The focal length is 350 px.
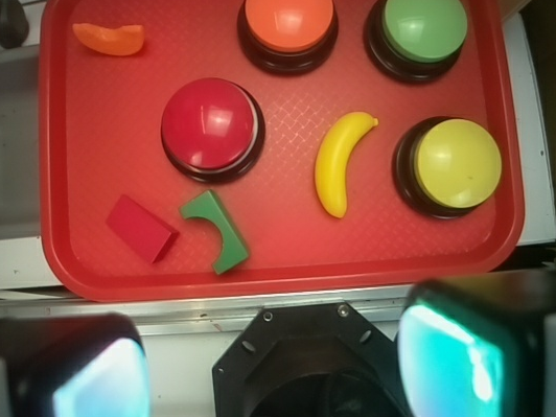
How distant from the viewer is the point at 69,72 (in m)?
0.30

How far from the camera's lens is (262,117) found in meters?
0.28

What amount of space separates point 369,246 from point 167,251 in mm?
173

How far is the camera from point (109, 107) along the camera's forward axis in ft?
0.99

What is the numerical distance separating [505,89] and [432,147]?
0.335ft

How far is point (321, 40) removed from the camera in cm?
27.3

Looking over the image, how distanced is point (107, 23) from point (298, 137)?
0.677 feet

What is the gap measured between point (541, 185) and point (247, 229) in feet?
0.90

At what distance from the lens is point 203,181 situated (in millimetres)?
292

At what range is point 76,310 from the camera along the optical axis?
29.7 centimetres

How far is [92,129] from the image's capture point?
0.30 meters

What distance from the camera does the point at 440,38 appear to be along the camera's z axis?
273mm

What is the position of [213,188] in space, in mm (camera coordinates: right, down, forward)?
(-55, -17, 295)

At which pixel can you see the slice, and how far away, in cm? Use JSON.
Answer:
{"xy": [110, 37], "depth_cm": 28.6}

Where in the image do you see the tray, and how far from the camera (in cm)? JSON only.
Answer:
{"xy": [274, 263], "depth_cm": 29.4}

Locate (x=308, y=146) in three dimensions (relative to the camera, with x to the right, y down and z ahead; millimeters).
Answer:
(27, -53, 298)
